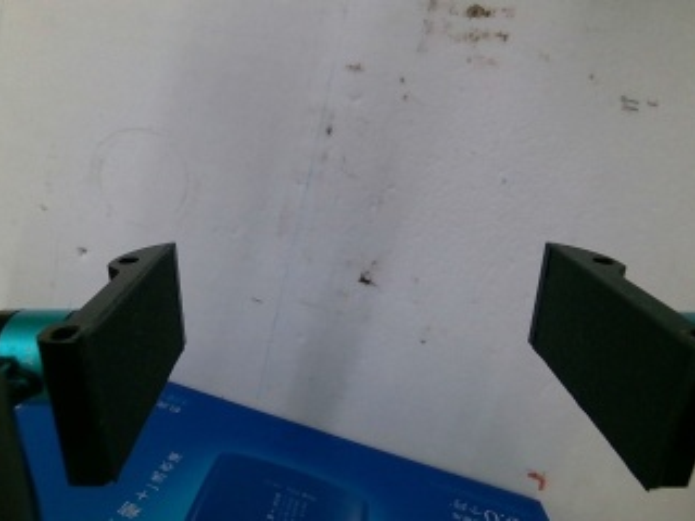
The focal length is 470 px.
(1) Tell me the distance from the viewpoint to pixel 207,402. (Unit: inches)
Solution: Somewhere near 9.7 inches.
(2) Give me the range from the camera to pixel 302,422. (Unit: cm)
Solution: It's 25.2 centimetres away.
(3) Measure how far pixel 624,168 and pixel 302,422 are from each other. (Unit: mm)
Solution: My estimate is 202 millimetres.
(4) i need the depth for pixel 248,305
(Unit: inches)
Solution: 9.7 inches or so.
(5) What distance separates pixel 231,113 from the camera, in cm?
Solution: 23.4 centimetres.
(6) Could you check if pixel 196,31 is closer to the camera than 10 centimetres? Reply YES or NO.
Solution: NO
